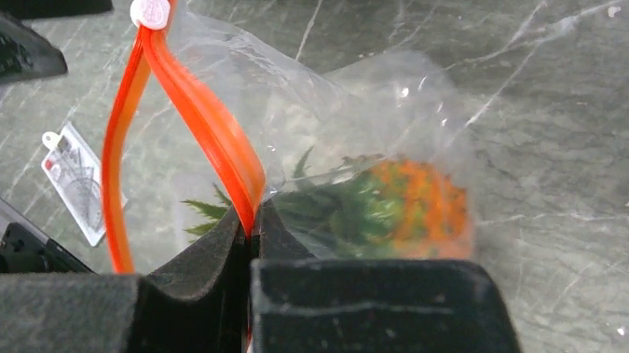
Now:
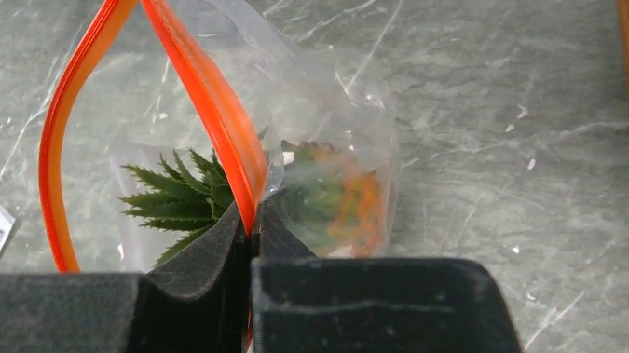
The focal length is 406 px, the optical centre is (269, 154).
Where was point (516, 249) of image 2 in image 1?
[622, 330]
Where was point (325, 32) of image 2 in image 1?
[443, 77]
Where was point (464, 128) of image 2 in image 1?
[578, 193]
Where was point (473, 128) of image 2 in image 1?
[589, 196]
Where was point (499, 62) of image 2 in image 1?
[628, 133]
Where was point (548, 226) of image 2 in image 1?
out of view
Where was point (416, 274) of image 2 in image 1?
on the gripper
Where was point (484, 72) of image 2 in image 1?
[609, 140]
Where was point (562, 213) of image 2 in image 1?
out of view
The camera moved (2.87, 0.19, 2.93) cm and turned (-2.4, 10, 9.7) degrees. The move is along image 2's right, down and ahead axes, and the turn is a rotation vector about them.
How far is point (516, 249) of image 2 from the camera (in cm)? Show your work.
Same point in image 1: (622, 330)
Lens distortion: small
Without the rotation = (622, 330) rotated by (2.4, -10, -9.7) degrees = (529, 242)
Parallax in x = 529 - 516 = 13 px
Pixels from centre = 529 - 269 = 260 px
Depth = (focal length * move right - pixels from centre * move ahead) / parallax = (406 * 2.87 - 260 * 2.93) / 13 = (1165.22 - 761.8) / 13 = 403.42 / 13 = 31.0 cm
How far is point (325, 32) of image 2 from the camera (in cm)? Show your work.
Same point in image 1: (443, 77)
Lens distortion: small
Without the rotation = (443, 77) rotated by (2.4, -10, -9.7) degrees = (350, 43)
Parallax in x = 350 - 325 = 25 px
Pixels from centre = 350 - 269 = 81 px
Depth = (focal length * move right - pixels from centre * move ahead) / parallax = (406 * 2.87 - 81 * 2.93) / 25 = (1165.22 - 237.33) / 25 = 927.89 / 25 = 37.1 cm
